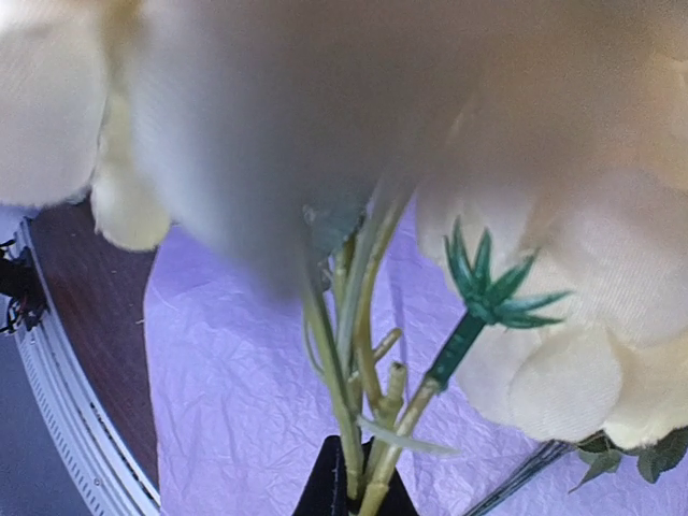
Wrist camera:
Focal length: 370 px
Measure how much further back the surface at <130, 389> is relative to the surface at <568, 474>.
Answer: around 13.4 cm
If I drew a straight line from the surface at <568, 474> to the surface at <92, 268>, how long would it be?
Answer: around 60.7 cm
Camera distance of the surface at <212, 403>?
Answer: around 31.0 cm
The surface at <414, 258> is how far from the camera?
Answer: around 31.8 cm
